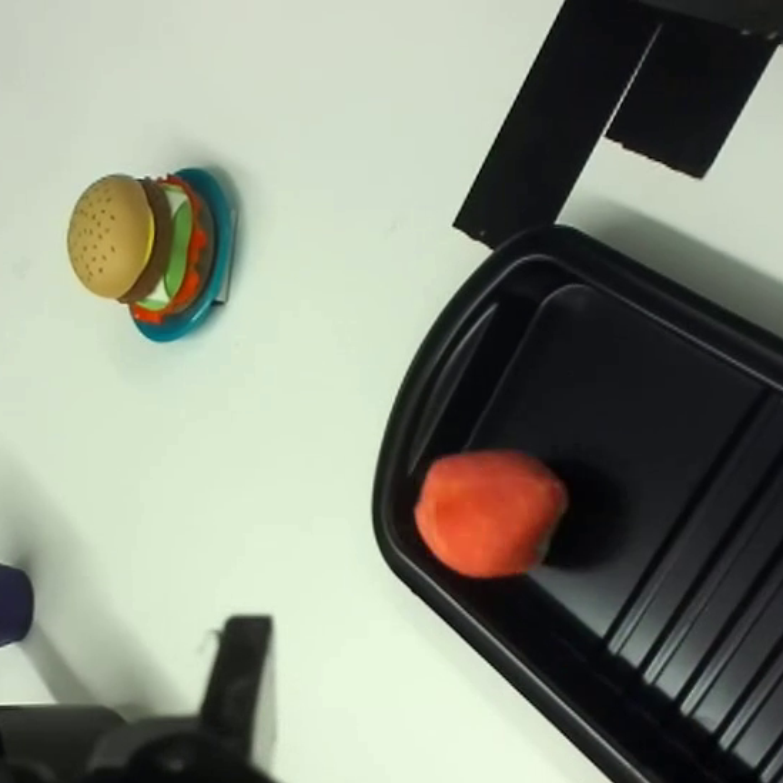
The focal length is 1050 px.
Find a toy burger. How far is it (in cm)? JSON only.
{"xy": [151, 230], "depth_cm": 56.1}
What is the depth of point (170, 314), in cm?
59.6
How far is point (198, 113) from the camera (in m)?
0.618
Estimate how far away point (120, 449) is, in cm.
65.8
